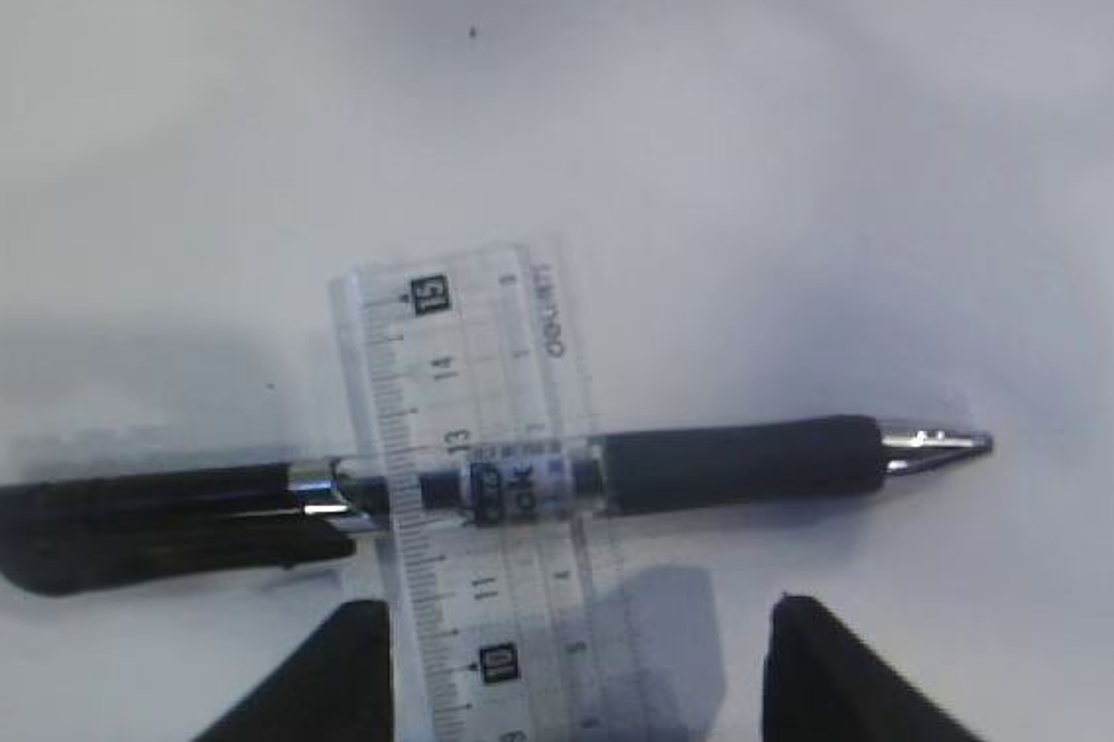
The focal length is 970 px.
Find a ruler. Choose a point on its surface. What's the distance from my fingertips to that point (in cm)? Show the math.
Where the fingertips would meet: pixel (580, 666), depth ~ 12.0 cm
Ruler: pixel (463, 357), depth ~ 13.1 cm
Ahead = object depth - fingertip depth = 13.1 - 12.0 = 1.1 cm
Right of the fingertips ~ -1.6 cm
Down from the fingertips ~ -3.9 cm
Distance = sqrt(ahead**2 + right**2 + down**2) = sqrt(1.1**2 + (-1.6)**2 + (-3.9)**2) = 4.4 cm
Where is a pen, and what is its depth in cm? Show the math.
Pixel: (60, 538)
Edge pixels: (455, 434), (466, 524)
Span in the image = sqrt((466 - 455)**2 + (524 - 434)**2) = 91 px
Physical span ~ 1.3 cm
Distance = focal length * physical span / span in the image = 970 * 1.3 / 91 = 13.9 cm
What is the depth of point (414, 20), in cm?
13.9
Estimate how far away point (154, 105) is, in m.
0.14
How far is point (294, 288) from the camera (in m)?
0.14
